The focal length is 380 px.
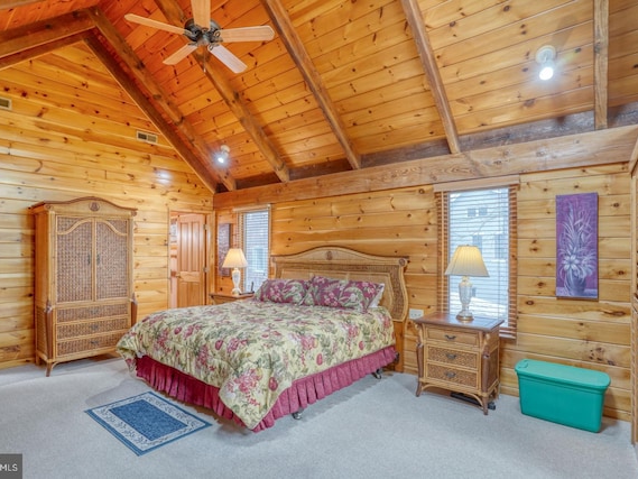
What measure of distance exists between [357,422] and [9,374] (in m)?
3.86

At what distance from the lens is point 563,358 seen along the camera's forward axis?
3422mm

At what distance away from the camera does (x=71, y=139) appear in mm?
4798

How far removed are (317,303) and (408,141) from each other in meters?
2.12

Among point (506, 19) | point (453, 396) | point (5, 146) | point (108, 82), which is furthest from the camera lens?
point (108, 82)

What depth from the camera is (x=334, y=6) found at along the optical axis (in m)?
3.41

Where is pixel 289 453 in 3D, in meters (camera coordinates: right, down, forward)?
(-0.20, 1.44, 2.55)

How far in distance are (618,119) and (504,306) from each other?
6.11ft

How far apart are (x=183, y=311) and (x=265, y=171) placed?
9.10 ft

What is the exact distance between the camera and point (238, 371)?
2.62 metres

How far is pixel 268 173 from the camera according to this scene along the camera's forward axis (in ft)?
19.2

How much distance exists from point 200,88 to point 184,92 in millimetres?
321

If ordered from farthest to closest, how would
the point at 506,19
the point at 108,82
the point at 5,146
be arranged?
the point at 108,82
the point at 5,146
the point at 506,19

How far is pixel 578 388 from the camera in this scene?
2.95 m

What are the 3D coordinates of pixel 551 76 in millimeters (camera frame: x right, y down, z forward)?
(1807, -1269, 3037)

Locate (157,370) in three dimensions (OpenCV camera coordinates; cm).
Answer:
(-153, 124, 354)

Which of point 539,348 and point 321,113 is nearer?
point 539,348

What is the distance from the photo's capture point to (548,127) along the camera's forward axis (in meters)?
3.57

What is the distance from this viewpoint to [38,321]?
14.2 ft

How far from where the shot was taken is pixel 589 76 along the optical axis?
3160 millimetres

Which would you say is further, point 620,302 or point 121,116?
point 121,116

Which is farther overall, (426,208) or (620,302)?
(426,208)

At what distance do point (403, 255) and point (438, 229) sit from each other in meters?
0.52
